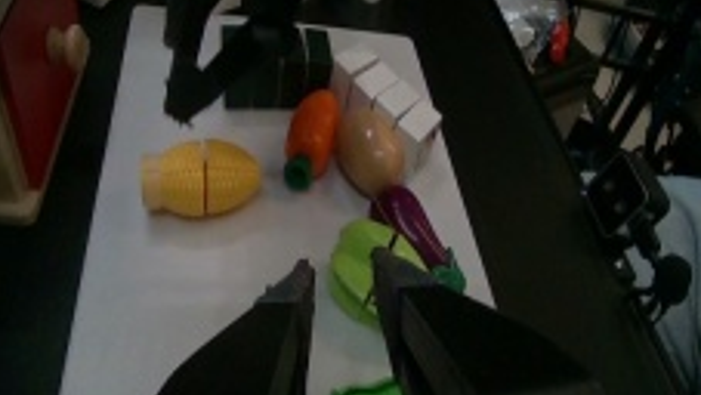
At full length, the yellow corn cob at x=208, y=177 measures close to 69 mm.
